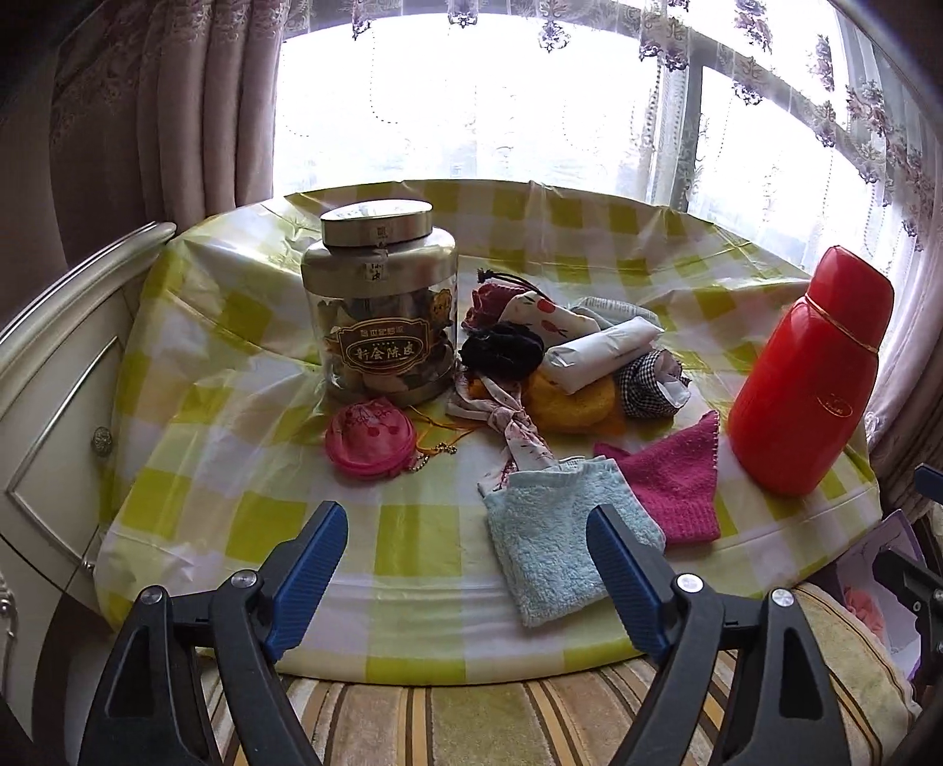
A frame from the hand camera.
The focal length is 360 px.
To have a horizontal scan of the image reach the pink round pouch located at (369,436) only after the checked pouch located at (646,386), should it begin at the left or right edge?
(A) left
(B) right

B

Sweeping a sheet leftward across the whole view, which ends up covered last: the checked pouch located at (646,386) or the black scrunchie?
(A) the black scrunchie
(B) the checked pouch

A

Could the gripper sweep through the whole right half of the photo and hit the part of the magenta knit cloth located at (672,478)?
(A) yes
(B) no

A

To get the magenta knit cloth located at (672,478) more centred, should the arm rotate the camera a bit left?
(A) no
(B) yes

A

